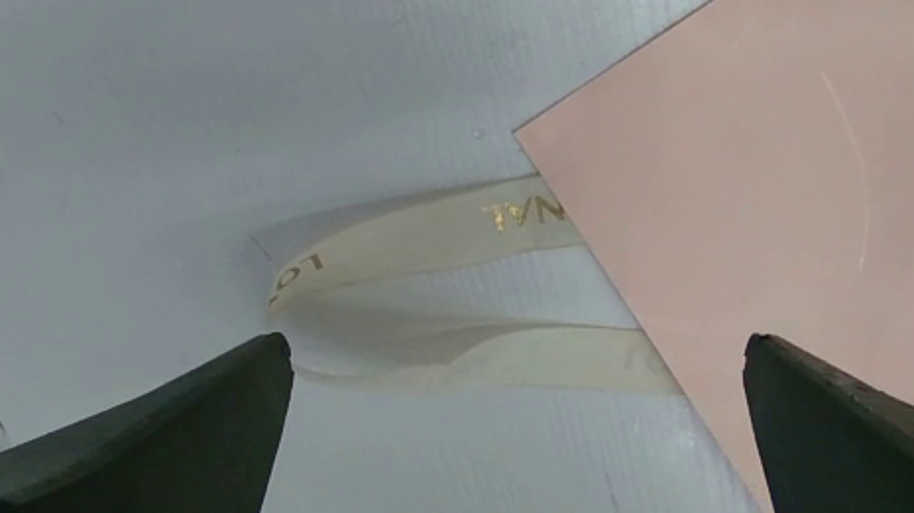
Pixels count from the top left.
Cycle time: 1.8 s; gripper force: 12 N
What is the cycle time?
The cycle time is 1.8 s.

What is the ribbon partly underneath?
The ribbon is partly under the flat pink item.

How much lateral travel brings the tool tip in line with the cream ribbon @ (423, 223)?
Roughly 3.1 centimeters left for the cream ribbon @ (423, 223).

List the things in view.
Ribbon, flat pink item, light grey surface, two dark gripper fingers

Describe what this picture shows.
A pale ribbon with gold lettering lies in a loop on a light grey surface, partly covered by a flat pink sheet or card, with two dark gripper fingers at the bottom edges.

